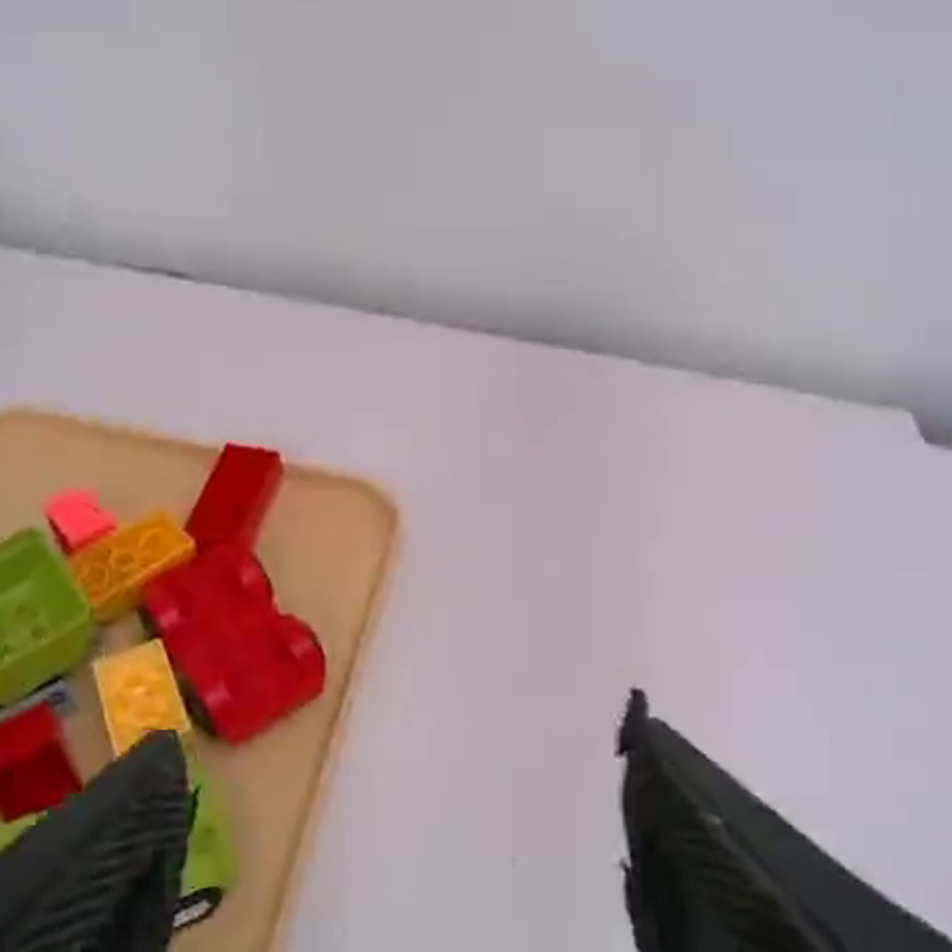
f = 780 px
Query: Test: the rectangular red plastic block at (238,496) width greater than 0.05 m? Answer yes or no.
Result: No
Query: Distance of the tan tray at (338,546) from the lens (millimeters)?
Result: Around 424 mm
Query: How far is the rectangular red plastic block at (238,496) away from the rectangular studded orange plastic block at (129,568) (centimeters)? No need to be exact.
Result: Around 7 cm
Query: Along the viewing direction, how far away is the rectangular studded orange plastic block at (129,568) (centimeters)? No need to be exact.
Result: Around 38 cm
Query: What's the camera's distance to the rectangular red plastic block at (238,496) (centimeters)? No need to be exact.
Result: Around 42 cm
